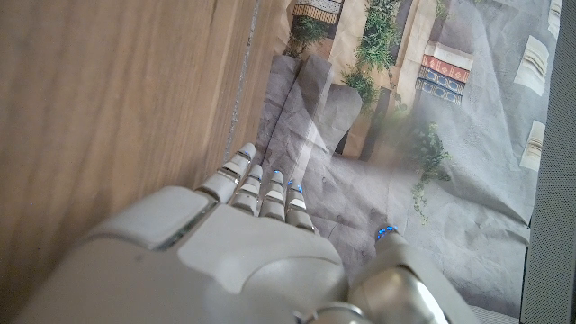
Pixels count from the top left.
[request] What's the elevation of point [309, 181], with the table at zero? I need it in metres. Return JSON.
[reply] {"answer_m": 0.157}
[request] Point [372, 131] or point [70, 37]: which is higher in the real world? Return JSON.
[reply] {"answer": "point [372, 131]"}
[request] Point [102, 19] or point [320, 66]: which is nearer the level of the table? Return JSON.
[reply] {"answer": "point [102, 19]"}
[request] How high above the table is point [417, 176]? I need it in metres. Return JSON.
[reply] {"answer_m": 0.459}
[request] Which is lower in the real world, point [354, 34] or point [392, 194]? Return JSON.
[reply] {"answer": "point [354, 34]"}
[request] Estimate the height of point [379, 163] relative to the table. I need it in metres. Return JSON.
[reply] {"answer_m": 0.344}
